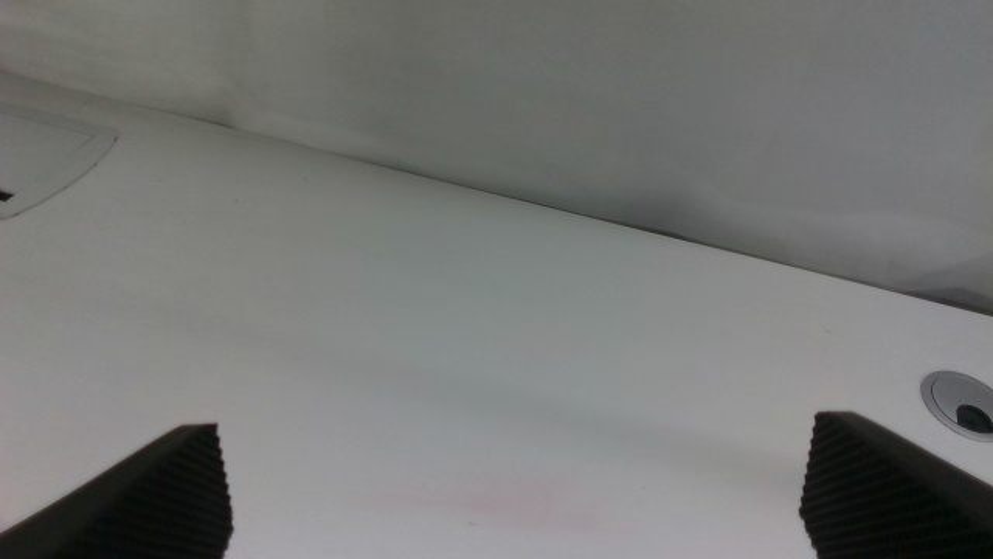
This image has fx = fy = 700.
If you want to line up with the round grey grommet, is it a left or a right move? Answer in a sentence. I'm going with right.
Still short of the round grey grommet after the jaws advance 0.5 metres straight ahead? No
